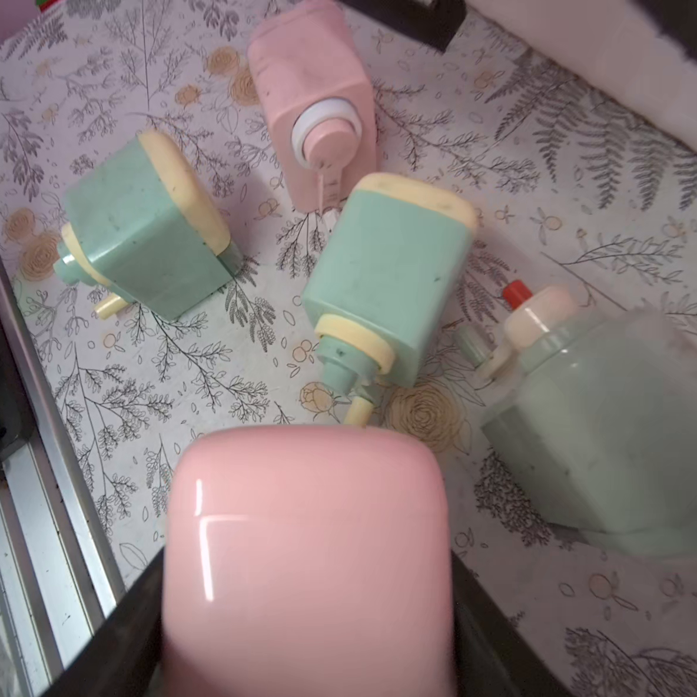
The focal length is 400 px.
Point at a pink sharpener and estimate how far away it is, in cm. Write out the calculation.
Location: (308, 519)
Edges: (163, 565), (451, 565)
Size in the image = 451 - 163 = 288 px
Actual size: about 5.2 cm
Depth = focal length * actual size / size in the image = 400 * 5.2 / 288 = 7.2 cm
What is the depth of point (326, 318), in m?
0.16
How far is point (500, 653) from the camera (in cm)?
6.3
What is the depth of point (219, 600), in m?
0.07
